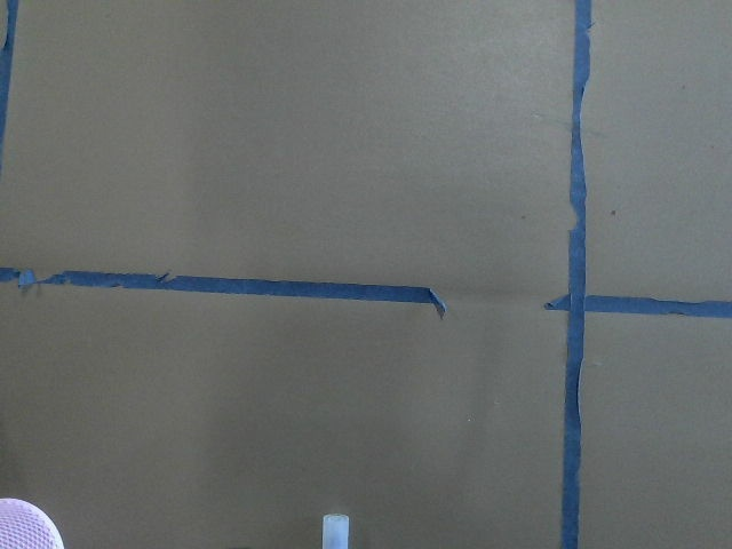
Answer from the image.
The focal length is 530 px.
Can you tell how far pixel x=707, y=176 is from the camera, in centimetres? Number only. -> 32.8
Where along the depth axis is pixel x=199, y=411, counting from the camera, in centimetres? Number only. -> 34.3
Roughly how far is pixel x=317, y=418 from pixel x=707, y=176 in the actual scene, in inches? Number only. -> 11.3
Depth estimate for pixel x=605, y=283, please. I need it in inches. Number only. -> 12.9
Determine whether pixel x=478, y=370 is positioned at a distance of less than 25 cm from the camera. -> No.
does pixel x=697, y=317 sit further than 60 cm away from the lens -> No.
